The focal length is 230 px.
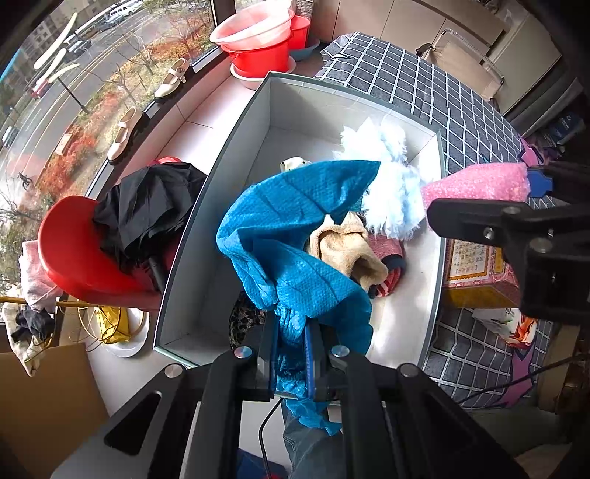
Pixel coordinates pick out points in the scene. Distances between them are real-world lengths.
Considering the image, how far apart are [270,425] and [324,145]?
942mm

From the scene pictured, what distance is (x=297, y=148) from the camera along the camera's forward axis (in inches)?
10.85

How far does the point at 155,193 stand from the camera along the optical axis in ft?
1.386

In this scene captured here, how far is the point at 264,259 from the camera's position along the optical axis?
0.285ft

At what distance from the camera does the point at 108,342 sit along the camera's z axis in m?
0.639

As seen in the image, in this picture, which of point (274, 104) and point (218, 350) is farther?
point (274, 104)

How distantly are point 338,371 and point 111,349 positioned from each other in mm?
1072

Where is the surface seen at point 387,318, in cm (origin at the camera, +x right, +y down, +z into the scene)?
(10.9, 7.5, 23.0)

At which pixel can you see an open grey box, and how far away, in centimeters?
(236, 122), 16.8 centimeters

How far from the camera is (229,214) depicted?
84 mm

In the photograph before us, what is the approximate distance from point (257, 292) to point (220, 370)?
4.0cm

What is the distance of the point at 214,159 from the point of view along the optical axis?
88.0 cm

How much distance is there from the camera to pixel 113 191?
43.3cm

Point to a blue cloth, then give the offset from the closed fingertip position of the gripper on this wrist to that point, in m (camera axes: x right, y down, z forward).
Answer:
[295,236], offset (0.003, -0.041, -0.044)

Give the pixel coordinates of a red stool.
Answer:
(77, 254)

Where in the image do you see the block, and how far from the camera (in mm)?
[476, 182], 77 mm

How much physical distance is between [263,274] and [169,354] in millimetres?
105

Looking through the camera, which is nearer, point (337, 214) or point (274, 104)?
point (337, 214)

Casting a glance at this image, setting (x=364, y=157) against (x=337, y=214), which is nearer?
(x=337, y=214)

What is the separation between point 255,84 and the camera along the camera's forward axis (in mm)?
896

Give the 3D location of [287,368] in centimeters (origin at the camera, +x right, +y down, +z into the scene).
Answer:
(-0.1, 6.0, 10.5)
